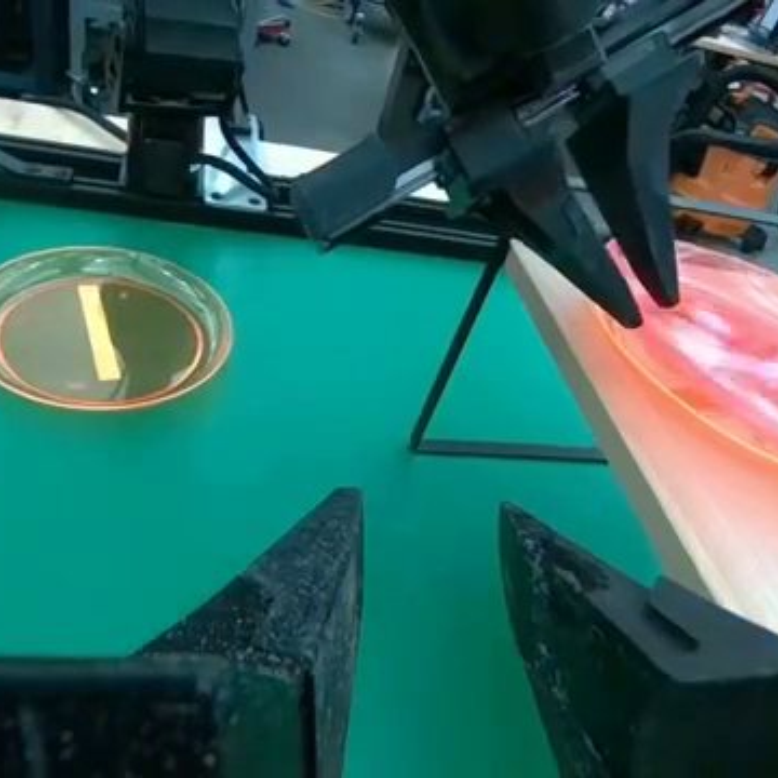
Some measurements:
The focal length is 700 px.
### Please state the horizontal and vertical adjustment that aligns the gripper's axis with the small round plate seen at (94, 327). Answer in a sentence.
In gripper coordinates, pointing the fingers straight at the small round plate seen at (94, 327) calls for a shift of 17.0 cm left and 5.7 cm down.

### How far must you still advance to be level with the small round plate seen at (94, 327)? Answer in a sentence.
The axial distance from the jaws to the small round plate seen at (94, 327) is 31.7 cm.

